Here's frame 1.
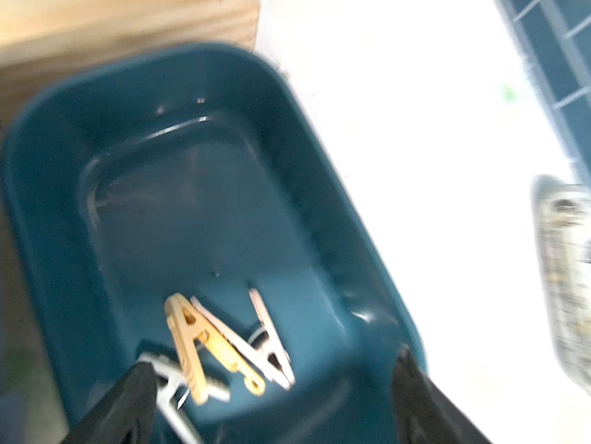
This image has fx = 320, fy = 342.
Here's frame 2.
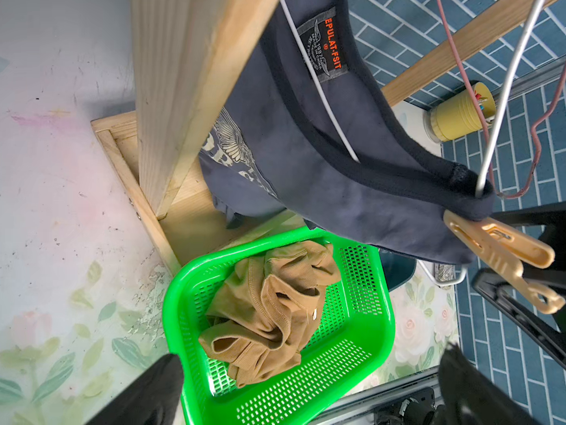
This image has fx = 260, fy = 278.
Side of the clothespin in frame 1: left.
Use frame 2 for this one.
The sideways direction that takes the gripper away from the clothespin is left.
